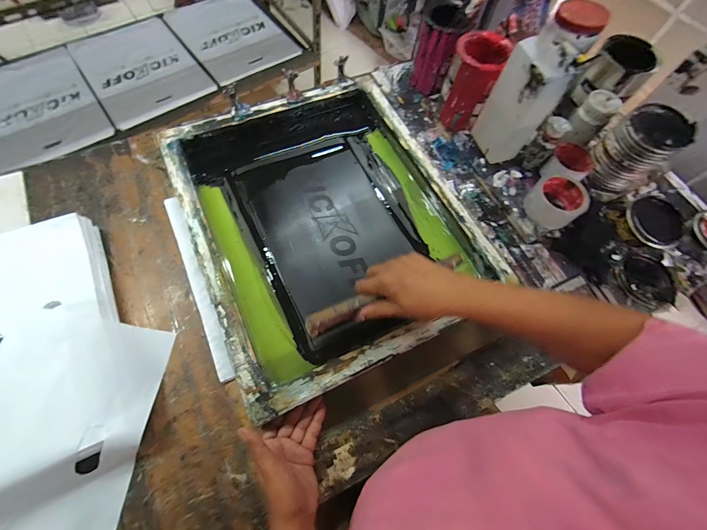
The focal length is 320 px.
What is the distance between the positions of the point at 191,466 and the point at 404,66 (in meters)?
0.92

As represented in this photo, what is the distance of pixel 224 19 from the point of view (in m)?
1.41

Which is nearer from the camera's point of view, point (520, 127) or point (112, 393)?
point (112, 393)

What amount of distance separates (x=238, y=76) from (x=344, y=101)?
2.628 feet

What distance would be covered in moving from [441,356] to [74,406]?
651 millimetres

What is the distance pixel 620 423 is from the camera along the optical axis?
0.810 feet

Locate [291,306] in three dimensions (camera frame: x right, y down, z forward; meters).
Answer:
(-0.103, 0.069, 0.531)

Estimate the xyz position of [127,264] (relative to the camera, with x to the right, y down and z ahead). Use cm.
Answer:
(-39.8, 0.0, 56.1)

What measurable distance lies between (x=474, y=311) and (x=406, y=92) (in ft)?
1.96

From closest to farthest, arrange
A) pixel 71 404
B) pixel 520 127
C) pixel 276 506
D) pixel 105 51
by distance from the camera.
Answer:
pixel 276 506, pixel 71 404, pixel 520 127, pixel 105 51

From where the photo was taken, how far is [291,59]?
1.33 meters

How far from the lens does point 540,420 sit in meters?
0.30

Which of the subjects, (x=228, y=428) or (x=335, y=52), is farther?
(x=335, y=52)

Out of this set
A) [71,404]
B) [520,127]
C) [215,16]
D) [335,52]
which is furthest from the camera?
[335,52]

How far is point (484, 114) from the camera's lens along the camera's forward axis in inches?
24.84

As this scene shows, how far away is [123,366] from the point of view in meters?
0.47

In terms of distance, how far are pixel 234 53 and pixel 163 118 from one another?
42.5 centimetres

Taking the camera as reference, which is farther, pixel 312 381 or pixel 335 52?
pixel 335 52

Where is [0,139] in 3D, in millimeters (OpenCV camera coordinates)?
(-1203, -427, 1088)

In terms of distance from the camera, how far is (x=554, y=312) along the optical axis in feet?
1.20

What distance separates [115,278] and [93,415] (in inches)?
8.72

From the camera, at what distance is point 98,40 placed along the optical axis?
128.9 centimetres

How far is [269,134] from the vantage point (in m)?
0.71
